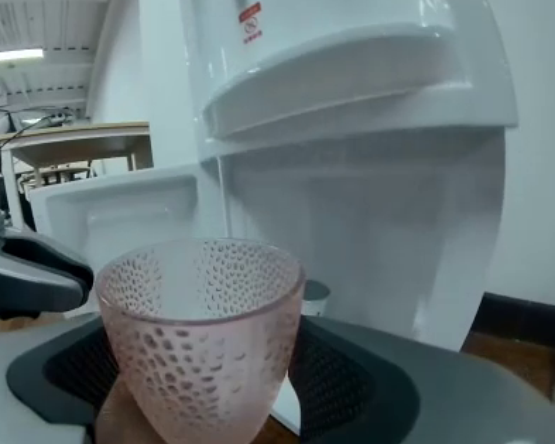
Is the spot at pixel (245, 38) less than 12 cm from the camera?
no
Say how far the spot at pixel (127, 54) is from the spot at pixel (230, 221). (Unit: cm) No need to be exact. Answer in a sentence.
My estimate is 238 cm.
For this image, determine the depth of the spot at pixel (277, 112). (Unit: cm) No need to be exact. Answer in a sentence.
The depth is 16 cm.
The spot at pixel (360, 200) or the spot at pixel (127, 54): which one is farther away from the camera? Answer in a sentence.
The farther one is the spot at pixel (127, 54).
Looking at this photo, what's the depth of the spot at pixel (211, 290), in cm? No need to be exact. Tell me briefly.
10 cm, roughly.
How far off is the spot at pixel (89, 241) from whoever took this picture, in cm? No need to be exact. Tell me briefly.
Roughly 25 cm.
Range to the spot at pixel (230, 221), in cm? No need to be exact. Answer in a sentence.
I'd say 30 cm.
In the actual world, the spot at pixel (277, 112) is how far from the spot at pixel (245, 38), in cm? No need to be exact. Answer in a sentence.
My estimate is 14 cm.
